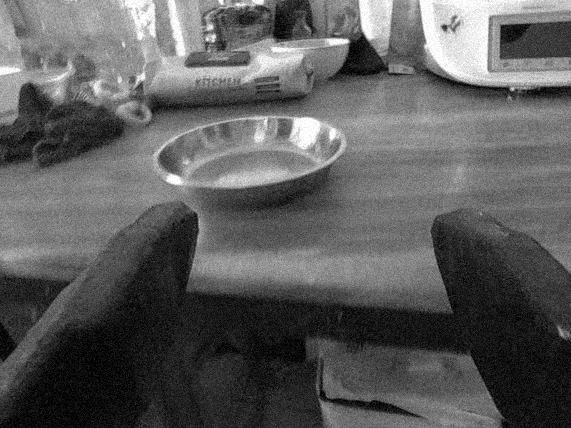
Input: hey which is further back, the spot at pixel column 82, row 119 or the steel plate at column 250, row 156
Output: the spot at pixel column 82, row 119
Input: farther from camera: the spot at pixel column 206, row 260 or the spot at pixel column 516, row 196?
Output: the spot at pixel column 516, row 196
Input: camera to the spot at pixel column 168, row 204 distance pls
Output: 9.3 centimeters
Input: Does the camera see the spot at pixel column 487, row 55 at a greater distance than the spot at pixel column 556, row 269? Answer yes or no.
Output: yes
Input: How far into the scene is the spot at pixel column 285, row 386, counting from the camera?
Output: 90.4 centimeters
